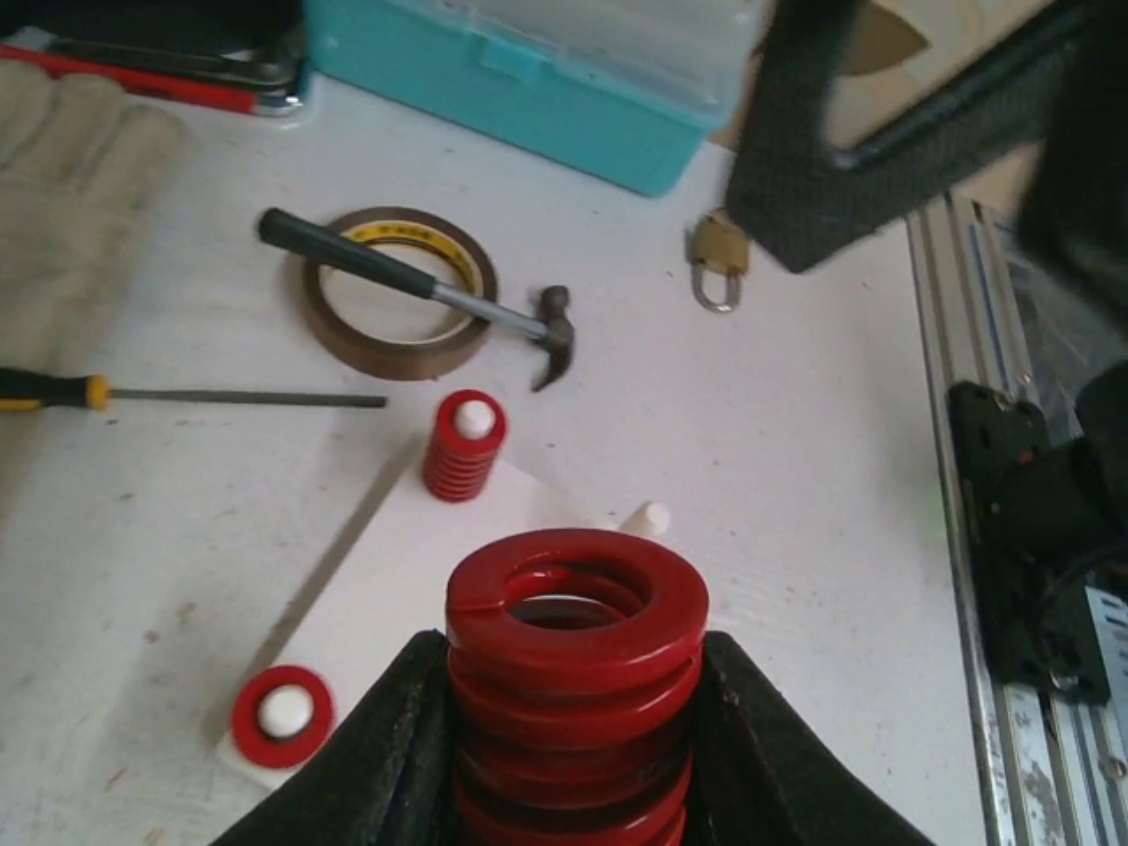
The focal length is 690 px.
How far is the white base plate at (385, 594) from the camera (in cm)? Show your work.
Real size ≈ 13.8 cm
Opposite edges: (276, 661), (533, 478)
Size in pixels = sqrt((533 - 276)^2 + (661 - 478)^2) = 315 px
Depth = focal length * real size / size in pixels = 690 * 13.8 / 315 = 30.2 cm
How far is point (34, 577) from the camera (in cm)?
25.8
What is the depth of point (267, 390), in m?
0.320
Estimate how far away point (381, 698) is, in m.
0.071
